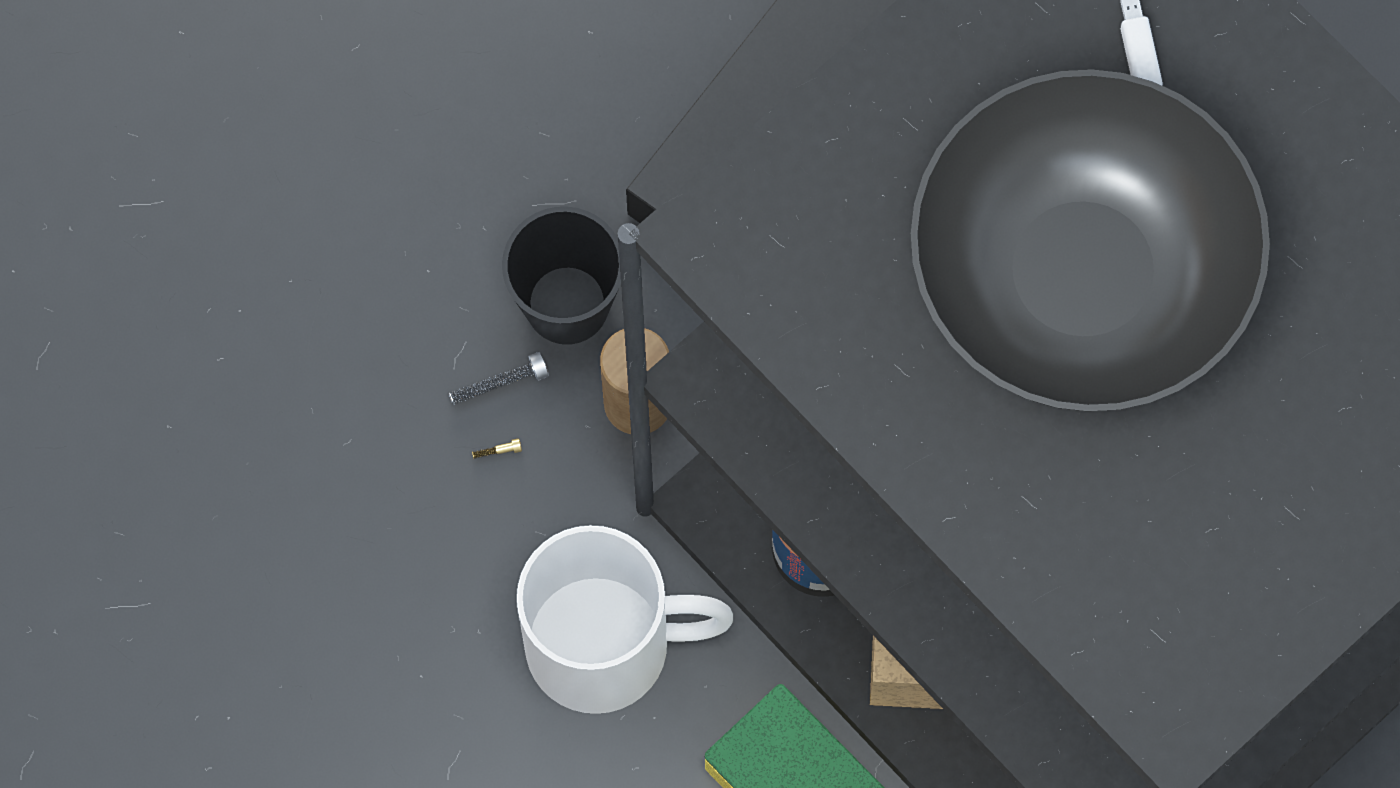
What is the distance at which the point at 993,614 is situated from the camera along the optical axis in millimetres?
2235

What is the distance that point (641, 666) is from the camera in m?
2.668

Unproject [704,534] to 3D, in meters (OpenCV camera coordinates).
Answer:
(0.002, 0.078, 2.747)

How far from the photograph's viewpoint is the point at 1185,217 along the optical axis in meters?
2.275

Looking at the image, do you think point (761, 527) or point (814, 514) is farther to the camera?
point (761, 527)

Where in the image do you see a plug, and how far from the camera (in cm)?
(1139, 43), 229.6 cm

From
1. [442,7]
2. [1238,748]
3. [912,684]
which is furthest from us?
[442,7]

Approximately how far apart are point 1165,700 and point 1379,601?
0.108 metres

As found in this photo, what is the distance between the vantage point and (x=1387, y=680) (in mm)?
2722

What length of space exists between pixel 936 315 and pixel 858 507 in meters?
0.294

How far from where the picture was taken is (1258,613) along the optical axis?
2.234m

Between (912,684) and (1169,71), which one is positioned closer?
(1169,71)

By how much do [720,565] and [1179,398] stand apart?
0.531 metres

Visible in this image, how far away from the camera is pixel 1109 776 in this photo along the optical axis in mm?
2461

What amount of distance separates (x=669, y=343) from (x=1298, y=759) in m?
0.423

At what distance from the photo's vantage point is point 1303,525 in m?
2.245

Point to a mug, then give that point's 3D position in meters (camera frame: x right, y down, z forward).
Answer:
[602,618], at (-0.054, 0.125, 2.745)

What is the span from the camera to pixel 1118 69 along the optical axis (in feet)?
7.567

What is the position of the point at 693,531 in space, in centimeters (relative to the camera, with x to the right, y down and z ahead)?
(-0.4, 7.6, 274.7)
